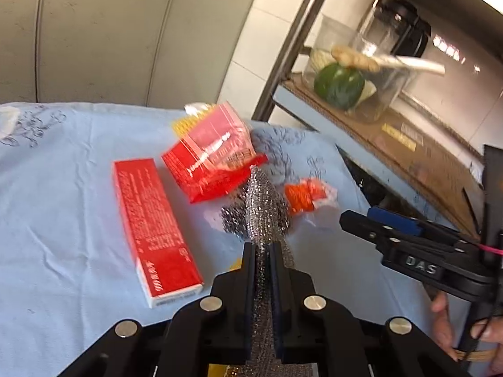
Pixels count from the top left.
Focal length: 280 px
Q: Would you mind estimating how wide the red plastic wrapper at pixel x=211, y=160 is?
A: 88 mm
